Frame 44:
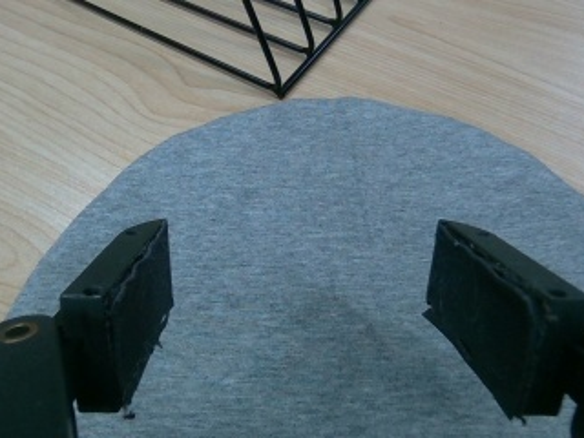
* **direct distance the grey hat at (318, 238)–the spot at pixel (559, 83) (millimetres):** 161
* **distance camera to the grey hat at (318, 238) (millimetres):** 160
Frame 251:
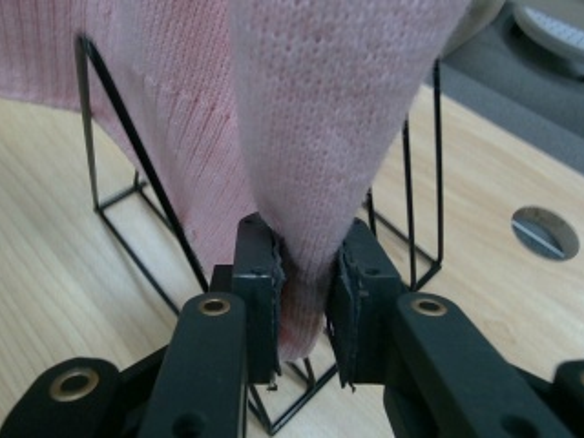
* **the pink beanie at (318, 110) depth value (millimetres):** 67
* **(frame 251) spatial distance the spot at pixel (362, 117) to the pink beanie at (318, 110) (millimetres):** 8
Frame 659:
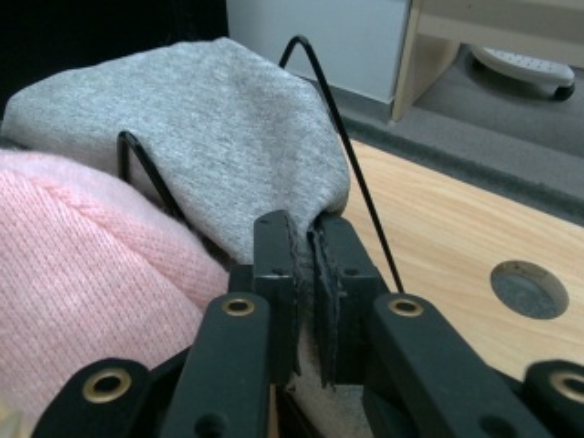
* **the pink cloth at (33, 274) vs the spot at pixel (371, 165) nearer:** pink cloth at (33, 274)
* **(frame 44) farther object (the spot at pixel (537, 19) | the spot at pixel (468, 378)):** spot at pixel (537, 19)
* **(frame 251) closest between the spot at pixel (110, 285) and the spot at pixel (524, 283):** spot at pixel (110, 285)
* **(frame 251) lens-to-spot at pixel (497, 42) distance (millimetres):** 1596
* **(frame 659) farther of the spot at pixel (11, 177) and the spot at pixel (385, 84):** spot at pixel (385, 84)
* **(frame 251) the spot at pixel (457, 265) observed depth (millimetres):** 286
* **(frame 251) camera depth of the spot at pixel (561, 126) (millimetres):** 1335
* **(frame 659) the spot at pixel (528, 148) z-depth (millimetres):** 1335
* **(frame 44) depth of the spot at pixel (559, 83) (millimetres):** 216
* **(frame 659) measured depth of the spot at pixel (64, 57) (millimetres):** 1305
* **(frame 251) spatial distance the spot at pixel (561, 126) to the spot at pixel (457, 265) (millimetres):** 1333
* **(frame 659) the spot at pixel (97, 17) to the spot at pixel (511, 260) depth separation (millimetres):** 979
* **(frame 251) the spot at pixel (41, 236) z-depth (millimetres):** 259
